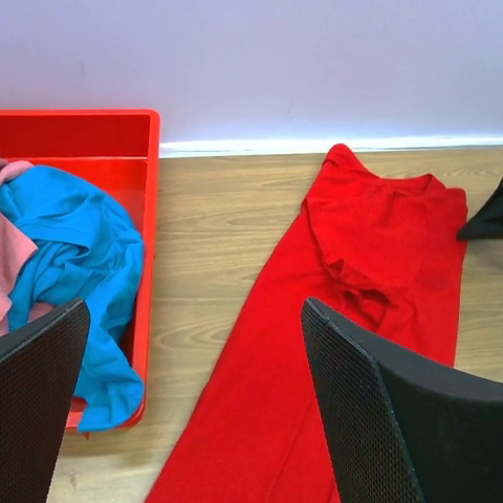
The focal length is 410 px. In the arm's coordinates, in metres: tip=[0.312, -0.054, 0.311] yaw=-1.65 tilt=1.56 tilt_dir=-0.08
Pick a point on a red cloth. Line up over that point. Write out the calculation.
Red cloth: pixel (371, 246)
Spot straight below the gripper: (192, 477)
Gap right in the picture ≈ 0.225 m
Gap up in the picture ≈ 0.269 m
Picture right, in the arm's axes = (cos(yaw), sin(yaw)) = (cos(-1.65), sin(-1.65)) = (-0.079, -0.997)
Picture up, in the arm's axes = (-sin(yaw), cos(yaw)) = (0.997, -0.079)
Move = gap right × picture right + gap up × picture up = 0.225 × (-0.079, -0.997) + 0.269 × (0.997, -0.079) = (0.250, -0.246) m
New position = tip + move = (0.312, -0.054) + (0.250, -0.246) = (0.562, -0.300) m
Distance to move = √(0.250² + (-0.246)²) = 0.351 m
Lined up before moving (within 0.02 m)? 0.351 ≥ 0.02, so no
